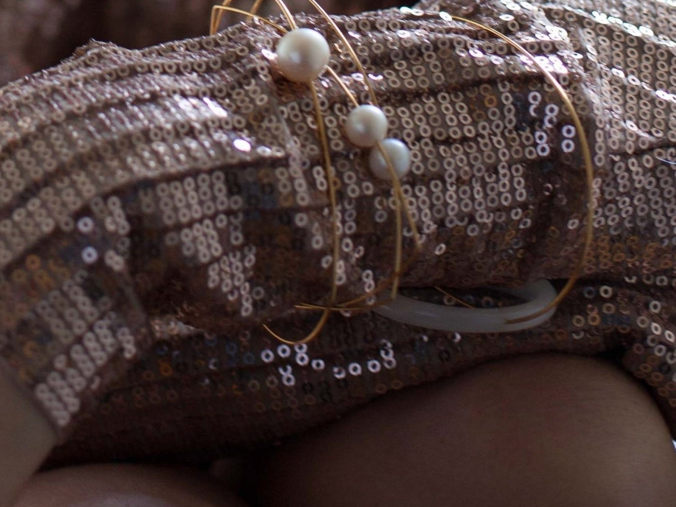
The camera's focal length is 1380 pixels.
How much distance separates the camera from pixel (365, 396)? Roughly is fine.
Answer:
306 millimeters or so.
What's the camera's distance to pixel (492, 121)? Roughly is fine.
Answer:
About 284 millimeters from the camera.
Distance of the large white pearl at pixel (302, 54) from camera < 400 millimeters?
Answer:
Yes.
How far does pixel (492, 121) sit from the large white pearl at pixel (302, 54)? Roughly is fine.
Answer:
Looks like 43 millimeters.
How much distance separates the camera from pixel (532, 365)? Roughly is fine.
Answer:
Approximately 304 millimeters.
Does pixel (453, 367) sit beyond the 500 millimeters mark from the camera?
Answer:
No.
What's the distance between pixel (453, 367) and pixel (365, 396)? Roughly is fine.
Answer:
Best guess: 21 millimeters.
